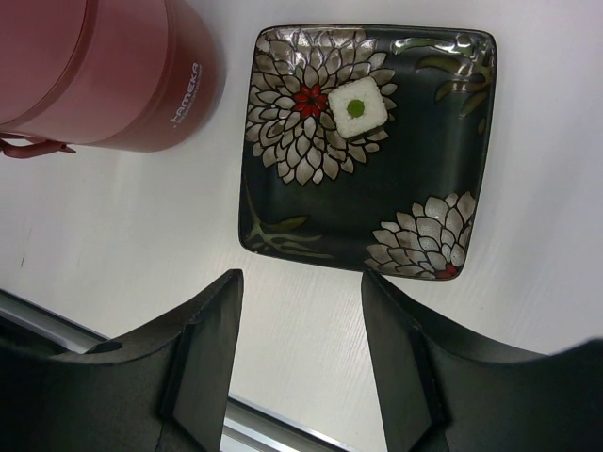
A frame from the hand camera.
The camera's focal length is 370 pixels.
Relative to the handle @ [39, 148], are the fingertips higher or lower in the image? Lower
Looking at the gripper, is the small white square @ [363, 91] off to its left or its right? Right
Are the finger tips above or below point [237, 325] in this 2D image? Above
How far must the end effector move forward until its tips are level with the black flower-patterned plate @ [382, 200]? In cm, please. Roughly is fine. 14 cm
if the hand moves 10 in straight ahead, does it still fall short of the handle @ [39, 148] Nope
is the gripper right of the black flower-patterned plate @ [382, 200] Nope
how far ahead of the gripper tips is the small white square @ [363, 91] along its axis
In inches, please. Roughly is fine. 7 in
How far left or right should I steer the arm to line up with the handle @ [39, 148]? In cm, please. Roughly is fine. Left by 18 cm
